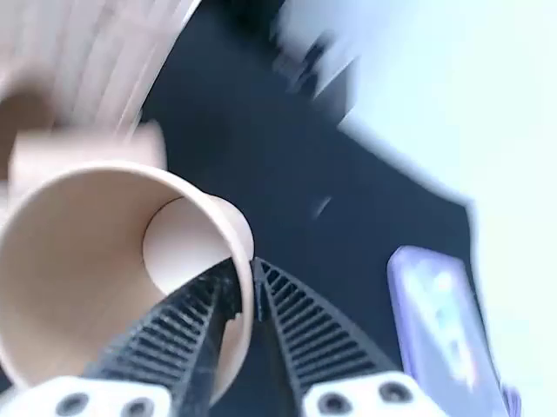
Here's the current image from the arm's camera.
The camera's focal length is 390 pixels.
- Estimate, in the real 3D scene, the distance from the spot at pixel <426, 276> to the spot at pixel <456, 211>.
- Straight line: 18.4 centimeters.
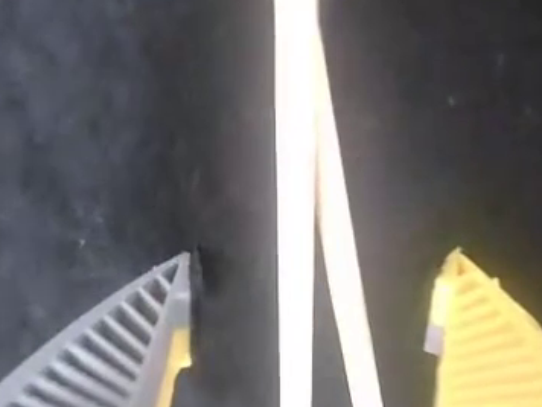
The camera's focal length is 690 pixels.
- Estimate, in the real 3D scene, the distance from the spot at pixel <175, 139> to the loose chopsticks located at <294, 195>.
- Straight line: 2.2 centimeters.
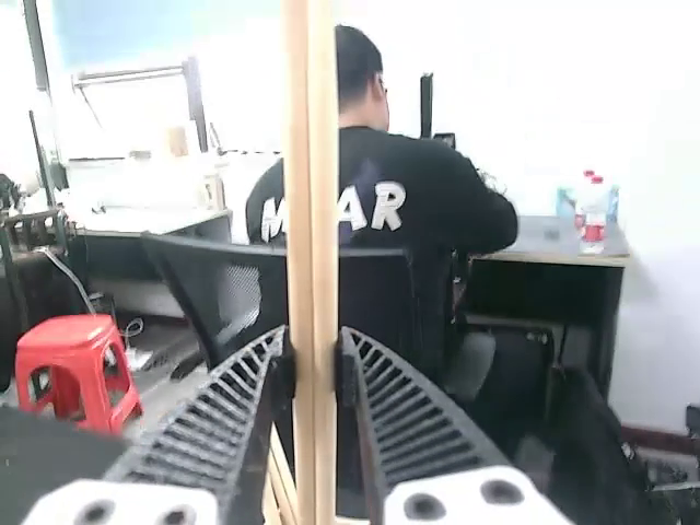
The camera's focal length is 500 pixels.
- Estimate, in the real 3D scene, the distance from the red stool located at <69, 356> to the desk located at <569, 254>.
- Straight line: 141.7 centimeters.
